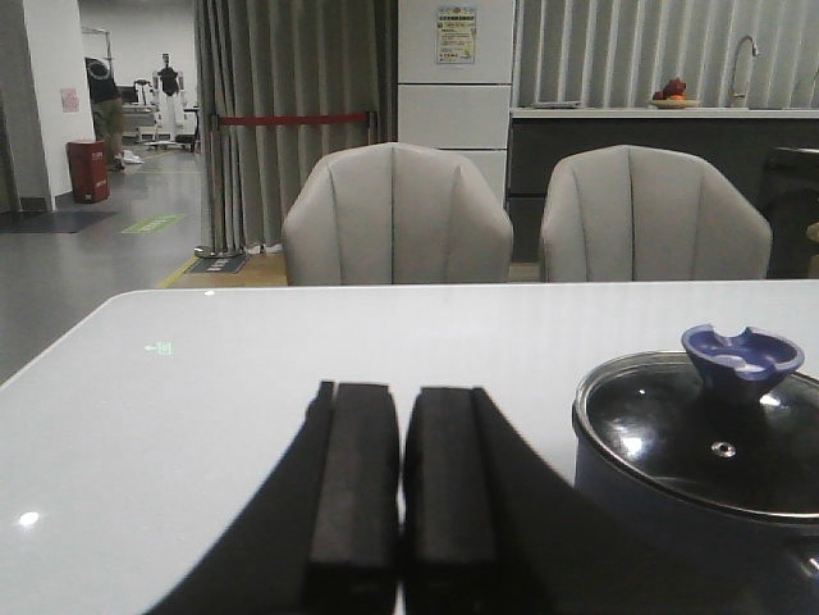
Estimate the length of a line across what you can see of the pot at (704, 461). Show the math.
Actual size ~ 12.1 cm
Edges: (696, 328), (696, 563)
Apparent size = 563 - 328 = 235 px
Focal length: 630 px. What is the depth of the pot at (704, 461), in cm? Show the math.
Distance from the camera = focal length * actual size / apparent size = 630 * 12.1 / 235 = 32.4 cm
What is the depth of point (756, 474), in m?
0.307
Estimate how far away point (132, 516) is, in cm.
41.6
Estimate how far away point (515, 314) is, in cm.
80.0
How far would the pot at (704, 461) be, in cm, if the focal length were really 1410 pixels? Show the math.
Distance from the camera = focal length * actual size / apparent size = 1410 * 12.1 / 235 = 72.6 cm
